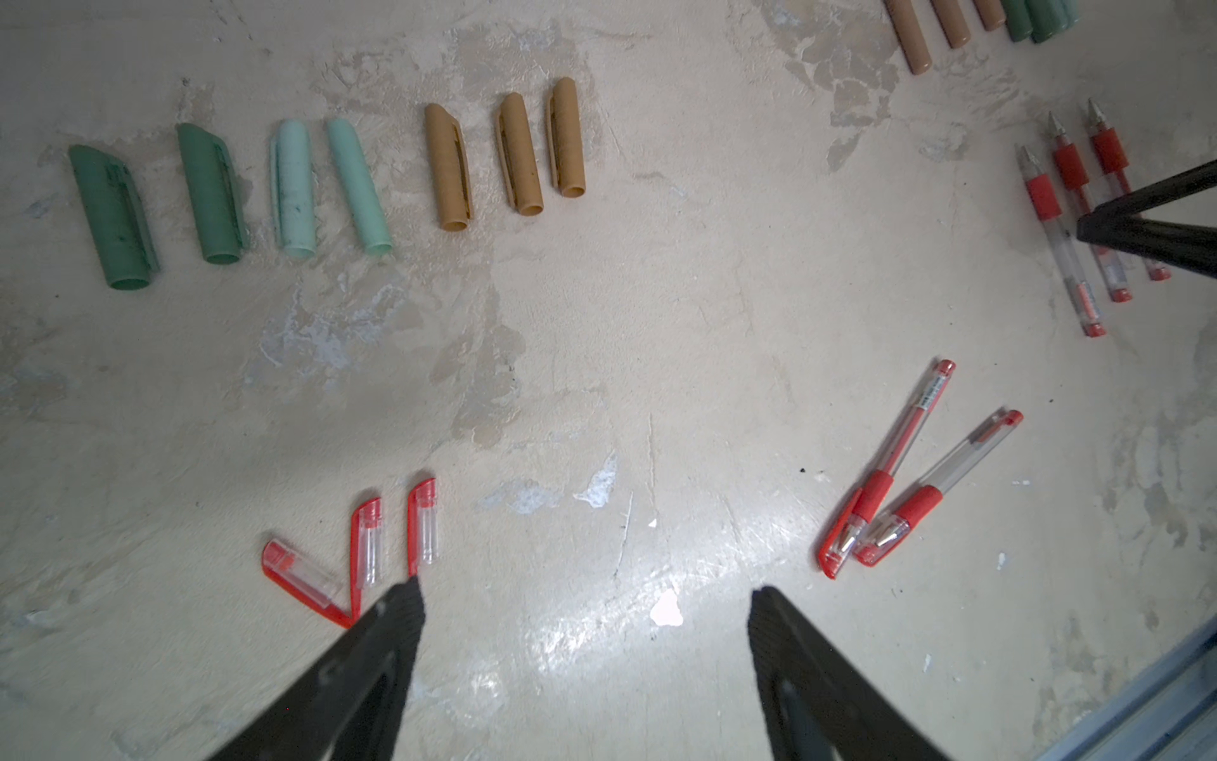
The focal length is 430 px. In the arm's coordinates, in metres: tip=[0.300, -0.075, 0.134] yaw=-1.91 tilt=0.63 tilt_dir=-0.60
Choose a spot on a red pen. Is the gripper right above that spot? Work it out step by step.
Red pen: at (864, 505)
Where the gripper would land: (534, 513)
Error right in the image ≈ 0.188 m
Error up in the image ≈ -0.001 m
Image right, in the arm's axes = (cos(yaw), sin(yaw)) = (cos(-1.91), sin(-1.91)) = (-0.333, -0.943)
Image up, in the arm's axes = (-sin(yaw), cos(yaw)) = (0.943, -0.333)
Move = error right × image right + error up × image up = 0.188 × (-0.333, -0.943) + (-0.001) × (0.943, -0.333) = (-0.064, -0.177) m
Goal = tip + move = (0.300, -0.075) + (-0.064, -0.177) = (0.236, -0.252) m
Length of the move = √((-0.064)² + (-0.177)²) = 0.188 m
Lined up (within 0.02 m)? 0.188 ≥ 0.02, so no
